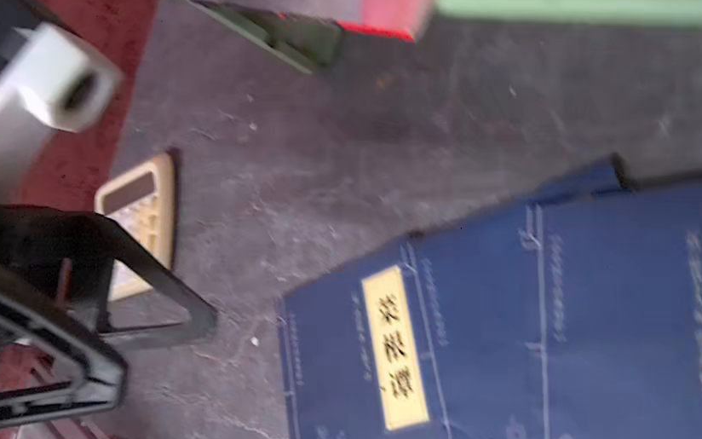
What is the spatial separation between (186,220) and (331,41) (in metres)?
0.219

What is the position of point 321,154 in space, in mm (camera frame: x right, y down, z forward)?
(-24, -48, 456)

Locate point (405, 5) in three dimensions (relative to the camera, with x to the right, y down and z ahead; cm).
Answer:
(2.3, -8.5, 24.8)

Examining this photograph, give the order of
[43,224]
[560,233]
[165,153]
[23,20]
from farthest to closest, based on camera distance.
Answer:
[165,153] > [560,233] > [43,224] > [23,20]

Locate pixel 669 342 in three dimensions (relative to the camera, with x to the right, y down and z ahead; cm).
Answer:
(14.0, 5.1, 25.6)

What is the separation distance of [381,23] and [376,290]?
0.173 m

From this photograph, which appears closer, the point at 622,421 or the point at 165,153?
the point at 622,421

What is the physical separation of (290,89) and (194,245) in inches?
6.50

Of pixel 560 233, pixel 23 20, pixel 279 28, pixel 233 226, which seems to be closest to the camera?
pixel 23 20

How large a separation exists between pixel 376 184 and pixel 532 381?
0.174 m

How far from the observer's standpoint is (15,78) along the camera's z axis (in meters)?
0.210

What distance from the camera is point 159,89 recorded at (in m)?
0.649

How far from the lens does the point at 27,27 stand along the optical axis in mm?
210

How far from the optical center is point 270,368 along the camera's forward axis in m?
0.439

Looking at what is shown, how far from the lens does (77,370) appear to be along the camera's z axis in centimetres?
17.6

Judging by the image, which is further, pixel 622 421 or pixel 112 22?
pixel 112 22

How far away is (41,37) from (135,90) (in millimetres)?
502

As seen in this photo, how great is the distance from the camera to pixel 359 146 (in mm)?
430

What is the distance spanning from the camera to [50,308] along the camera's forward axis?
17.6cm

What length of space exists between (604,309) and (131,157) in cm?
54.7

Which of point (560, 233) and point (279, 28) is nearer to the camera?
point (560, 233)

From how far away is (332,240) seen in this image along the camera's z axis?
42.6 centimetres

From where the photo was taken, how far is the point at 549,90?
343mm
